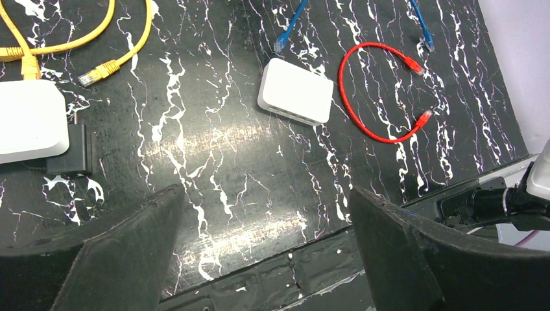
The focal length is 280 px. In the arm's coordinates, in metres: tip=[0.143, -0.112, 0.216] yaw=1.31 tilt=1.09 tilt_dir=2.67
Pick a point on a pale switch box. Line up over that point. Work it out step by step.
Pale switch box: pixel (297, 91)
Where the gripper would land: (203, 199)
Offset right in the image ≈ 0.117 m
Offset up in the image ≈ 0.149 m
Image right, in the arm's axes = (cos(yaw), sin(yaw)) = (cos(1.31), sin(1.31)) = (0.258, 0.966)
Image up, in the arm's axes = (-sin(yaw), cos(yaw)) = (-0.966, 0.258)
Move = offset right × image right + offset up × image up = 0.117 × (0.258, 0.966) + 0.149 × (-0.966, 0.258) = (-0.114, 0.151) m
Goal = tip + move = (0.143, -0.112) + (-0.114, 0.151) = (0.029, 0.039) m
Distance to move = √((-0.114)² + 0.151²) = 0.189 m
Already lined up (within 0.02 m)? 0.189 ≥ 0.02, so no
